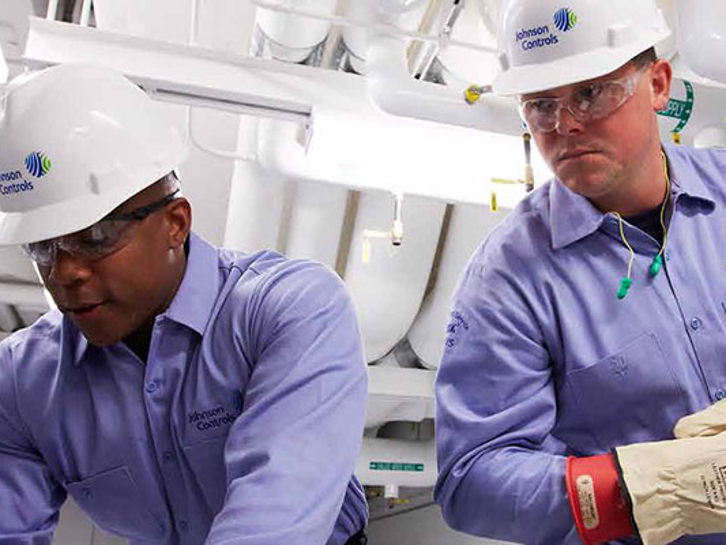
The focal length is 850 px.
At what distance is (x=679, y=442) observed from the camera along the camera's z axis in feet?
3.52

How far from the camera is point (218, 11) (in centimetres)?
234

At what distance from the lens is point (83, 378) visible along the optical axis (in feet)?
4.25

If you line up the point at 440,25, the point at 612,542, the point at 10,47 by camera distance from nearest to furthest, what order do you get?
1. the point at 612,542
2. the point at 440,25
3. the point at 10,47

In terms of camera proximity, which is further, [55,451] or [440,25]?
[440,25]

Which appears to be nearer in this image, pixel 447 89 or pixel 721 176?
pixel 721 176

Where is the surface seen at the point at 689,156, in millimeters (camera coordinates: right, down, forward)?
(534, -190, 1385)

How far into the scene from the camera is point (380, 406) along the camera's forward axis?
3.78 metres

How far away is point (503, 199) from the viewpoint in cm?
210

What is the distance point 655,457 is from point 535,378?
21 centimetres

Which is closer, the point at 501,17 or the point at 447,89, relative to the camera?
the point at 501,17

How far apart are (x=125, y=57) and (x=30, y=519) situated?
3.25ft

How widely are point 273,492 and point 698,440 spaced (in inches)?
21.0

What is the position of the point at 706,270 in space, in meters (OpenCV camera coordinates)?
(0.50, 0.00, 1.24)

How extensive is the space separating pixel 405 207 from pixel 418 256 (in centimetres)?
24

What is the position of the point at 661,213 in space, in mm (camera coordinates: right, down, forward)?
(458, -91, 1301)

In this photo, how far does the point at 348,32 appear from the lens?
221 centimetres

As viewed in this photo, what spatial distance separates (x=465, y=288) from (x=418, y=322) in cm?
197

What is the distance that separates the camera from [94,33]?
5.94 ft

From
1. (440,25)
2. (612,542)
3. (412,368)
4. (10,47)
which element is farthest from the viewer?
(412,368)

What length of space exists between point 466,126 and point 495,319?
88cm

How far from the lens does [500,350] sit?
121cm

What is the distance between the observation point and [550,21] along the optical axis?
4.14 feet
